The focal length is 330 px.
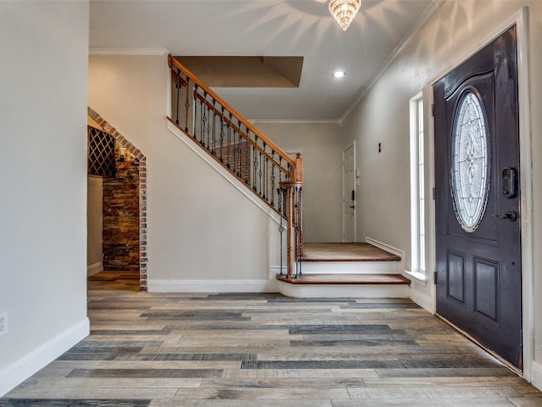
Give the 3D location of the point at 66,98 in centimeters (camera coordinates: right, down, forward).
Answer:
(-149, -76, 245)

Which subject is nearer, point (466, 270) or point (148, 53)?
point (466, 270)

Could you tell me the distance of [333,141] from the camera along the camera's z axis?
7.07 meters

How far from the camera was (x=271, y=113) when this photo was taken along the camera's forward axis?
6545 mm

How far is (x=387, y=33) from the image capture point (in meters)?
3.46

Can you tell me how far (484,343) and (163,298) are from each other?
3.00 m

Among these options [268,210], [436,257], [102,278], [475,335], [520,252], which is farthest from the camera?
[102,278]

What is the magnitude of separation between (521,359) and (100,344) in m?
2.82

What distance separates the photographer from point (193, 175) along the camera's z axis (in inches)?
156

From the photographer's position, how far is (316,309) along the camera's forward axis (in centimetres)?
325

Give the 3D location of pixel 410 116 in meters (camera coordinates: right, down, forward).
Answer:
(1.50, -0.93, 3.51)

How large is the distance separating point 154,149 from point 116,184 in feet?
5.35

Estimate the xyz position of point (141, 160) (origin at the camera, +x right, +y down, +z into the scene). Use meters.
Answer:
(-1.55, -0.51, 3.99)

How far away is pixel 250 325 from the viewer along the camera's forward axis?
2830mm

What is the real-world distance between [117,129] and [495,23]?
3801 mm

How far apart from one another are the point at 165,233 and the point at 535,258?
3.48m

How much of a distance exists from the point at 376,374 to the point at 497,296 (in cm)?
97

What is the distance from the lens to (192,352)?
7.64ft

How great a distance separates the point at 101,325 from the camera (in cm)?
287

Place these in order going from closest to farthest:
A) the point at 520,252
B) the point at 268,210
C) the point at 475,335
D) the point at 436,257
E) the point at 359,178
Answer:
the point at 520,252
the point at 475,335
the point at 436,257
the point at 268,210
the point at 359,178

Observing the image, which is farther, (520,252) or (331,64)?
(331,64)

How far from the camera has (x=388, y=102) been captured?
4.21 meters
